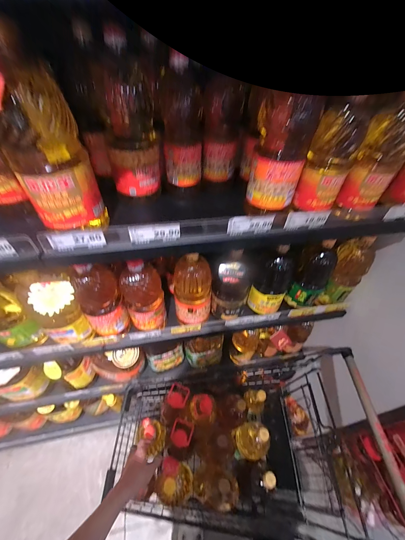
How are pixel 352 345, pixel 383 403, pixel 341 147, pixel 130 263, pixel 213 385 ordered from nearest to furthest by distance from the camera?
pixel 341 147 → pixel 130 263 → pixel 383 403 → pixel 352 345 → pixel 213 385

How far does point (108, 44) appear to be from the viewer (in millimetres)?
350

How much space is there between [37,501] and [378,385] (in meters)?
1.509

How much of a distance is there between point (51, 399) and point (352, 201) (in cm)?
121.2

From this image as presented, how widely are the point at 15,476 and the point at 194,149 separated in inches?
63.98

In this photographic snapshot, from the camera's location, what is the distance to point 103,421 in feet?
3.906

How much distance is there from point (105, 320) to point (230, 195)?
0.465 m

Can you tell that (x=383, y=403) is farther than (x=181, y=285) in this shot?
Yes

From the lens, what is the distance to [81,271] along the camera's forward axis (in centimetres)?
51.5

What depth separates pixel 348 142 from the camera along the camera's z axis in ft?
1.244

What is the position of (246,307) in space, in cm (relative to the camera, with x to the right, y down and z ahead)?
(14.1, 12.0, 73.4)

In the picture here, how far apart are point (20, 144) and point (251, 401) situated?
1024 mm

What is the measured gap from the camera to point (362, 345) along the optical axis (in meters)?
0.742

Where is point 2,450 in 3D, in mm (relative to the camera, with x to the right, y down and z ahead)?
(-969, 874, 1109)

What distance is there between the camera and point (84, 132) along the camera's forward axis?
46.6 cm

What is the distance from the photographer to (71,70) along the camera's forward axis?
40.3cm

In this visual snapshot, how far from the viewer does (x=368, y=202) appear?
1.528ft

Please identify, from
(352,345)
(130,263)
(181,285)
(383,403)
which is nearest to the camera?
(130,263)

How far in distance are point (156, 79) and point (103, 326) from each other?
1.882 ft

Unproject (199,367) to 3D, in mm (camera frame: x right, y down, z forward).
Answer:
(-13, 409, 956)

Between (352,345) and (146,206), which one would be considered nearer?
(146,206)

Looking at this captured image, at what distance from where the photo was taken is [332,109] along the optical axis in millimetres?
371

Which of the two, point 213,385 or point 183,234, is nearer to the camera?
point 183,234
